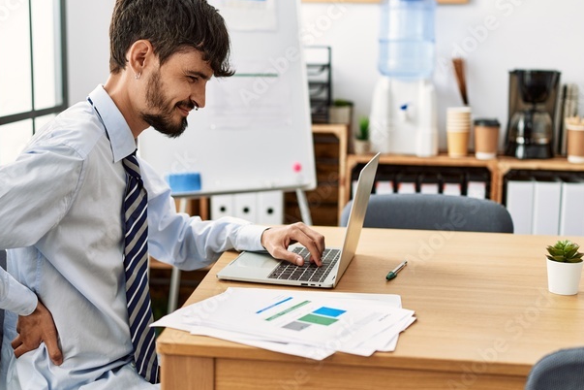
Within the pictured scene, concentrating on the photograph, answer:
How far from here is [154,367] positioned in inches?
63.9

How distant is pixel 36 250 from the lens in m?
1.50

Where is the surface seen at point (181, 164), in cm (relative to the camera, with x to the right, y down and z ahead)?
(-38, -11, 291)

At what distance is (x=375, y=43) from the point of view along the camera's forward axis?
11.8 ft

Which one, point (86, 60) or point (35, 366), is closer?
point (35, 366)

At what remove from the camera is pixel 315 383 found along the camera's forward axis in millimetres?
1342

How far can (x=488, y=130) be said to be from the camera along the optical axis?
3365 millimetres

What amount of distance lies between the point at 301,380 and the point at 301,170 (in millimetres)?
1750

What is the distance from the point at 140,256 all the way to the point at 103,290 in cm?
11

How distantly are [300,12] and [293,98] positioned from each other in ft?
1.03

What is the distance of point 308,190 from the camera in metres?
3.57

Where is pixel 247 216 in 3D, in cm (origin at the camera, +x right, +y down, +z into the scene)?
(-18, 9, 336)

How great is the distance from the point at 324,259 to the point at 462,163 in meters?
1.67

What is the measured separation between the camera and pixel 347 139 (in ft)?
11.3

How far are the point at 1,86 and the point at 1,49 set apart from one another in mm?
116

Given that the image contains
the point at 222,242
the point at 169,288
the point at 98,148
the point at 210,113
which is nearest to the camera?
the point at 98,148

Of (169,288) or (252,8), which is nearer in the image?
(252,8)

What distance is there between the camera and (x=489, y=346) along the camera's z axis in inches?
52.4

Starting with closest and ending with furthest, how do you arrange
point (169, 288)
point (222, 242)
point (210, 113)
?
point (222, 242), point (210, 113), point (169, 288)

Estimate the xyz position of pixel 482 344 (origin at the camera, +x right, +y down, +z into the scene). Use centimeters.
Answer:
(30, 23, 134)

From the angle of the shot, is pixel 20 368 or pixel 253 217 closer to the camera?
pixel 20 368

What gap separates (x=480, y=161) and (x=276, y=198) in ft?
2.65

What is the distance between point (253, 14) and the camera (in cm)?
293
